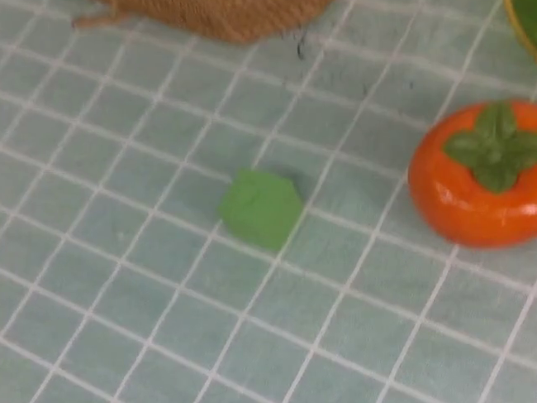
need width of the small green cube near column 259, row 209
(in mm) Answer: ~45 mm
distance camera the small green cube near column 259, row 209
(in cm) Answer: ~43.6 cm
